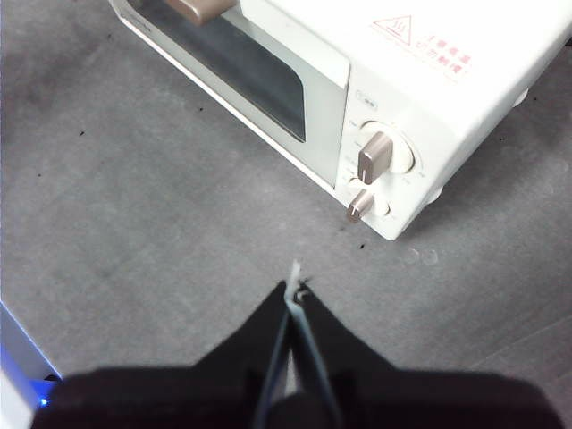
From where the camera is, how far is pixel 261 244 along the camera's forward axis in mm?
368

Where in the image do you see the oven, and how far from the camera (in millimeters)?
(428, 81), 180 millimeters

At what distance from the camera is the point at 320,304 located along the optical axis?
0.358 ft

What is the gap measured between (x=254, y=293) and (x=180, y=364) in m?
0.08

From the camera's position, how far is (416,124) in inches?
7.54

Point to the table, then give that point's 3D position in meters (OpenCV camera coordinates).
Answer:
(134, 223), at (-0.148, 0.010, 0.378)

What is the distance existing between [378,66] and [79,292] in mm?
317

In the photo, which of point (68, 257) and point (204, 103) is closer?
point (68, 257)

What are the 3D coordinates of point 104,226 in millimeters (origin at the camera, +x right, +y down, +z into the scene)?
(-176, 13, 378)

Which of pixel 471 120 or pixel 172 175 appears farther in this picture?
pixel 172 175

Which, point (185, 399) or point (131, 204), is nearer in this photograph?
point (185, 399)

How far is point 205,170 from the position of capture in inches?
15.51

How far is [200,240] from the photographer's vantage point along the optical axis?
0.37 meters

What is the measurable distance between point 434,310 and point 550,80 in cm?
27.2

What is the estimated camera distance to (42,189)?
39.2 centimetres

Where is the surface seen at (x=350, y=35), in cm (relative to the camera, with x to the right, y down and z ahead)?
(2.7, -8.4, 19.0)

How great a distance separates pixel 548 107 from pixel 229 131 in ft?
1.05

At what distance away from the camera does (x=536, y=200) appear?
0.37m

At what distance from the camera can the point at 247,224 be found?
1.228 ft
